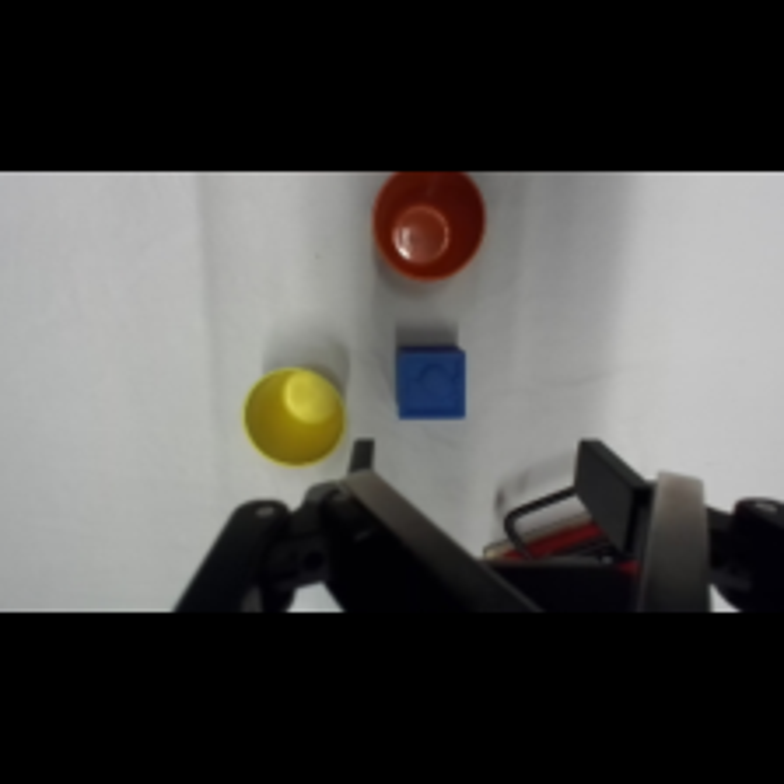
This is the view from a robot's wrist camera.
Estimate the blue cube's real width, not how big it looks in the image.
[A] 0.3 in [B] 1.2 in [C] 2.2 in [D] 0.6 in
C
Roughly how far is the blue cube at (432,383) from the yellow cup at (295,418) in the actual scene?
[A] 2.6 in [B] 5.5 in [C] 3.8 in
B
